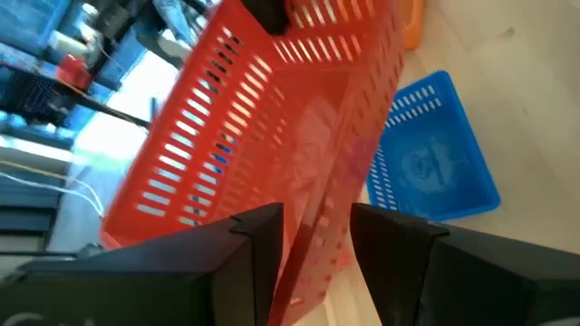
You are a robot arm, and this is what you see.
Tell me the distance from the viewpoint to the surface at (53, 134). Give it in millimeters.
3703
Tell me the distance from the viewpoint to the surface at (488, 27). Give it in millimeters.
360
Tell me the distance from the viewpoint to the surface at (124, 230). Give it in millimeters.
171
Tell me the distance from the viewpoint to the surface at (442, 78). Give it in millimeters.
310
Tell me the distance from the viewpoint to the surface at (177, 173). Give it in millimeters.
191
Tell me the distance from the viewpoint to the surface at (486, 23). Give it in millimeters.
364
